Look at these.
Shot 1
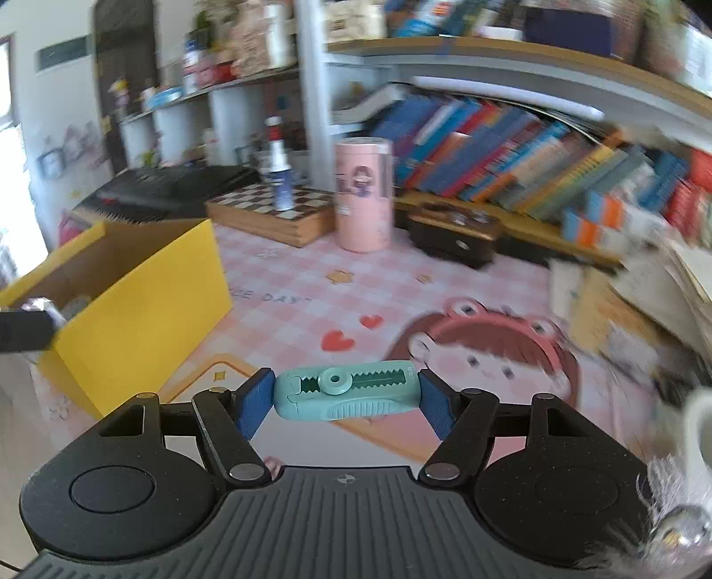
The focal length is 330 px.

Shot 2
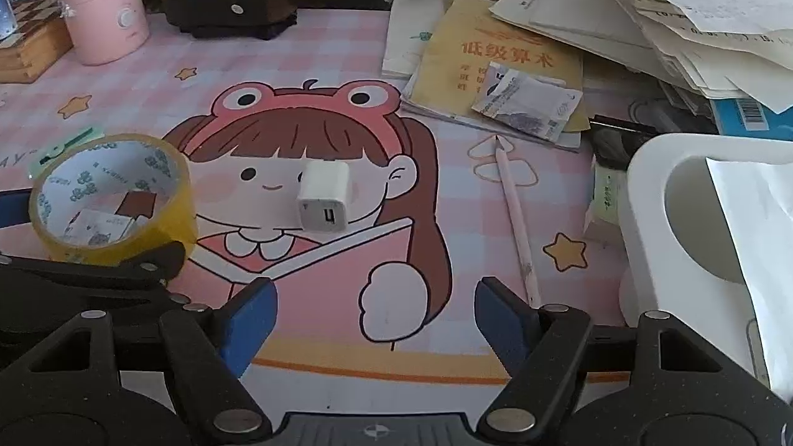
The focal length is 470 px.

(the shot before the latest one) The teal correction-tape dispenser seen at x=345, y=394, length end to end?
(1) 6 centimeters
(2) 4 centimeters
(1) 6 centimeters

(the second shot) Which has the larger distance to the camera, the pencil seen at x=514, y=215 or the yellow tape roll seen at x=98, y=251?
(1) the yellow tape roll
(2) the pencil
(2) the pencil

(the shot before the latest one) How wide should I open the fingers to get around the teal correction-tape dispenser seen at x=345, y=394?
2 centimeters

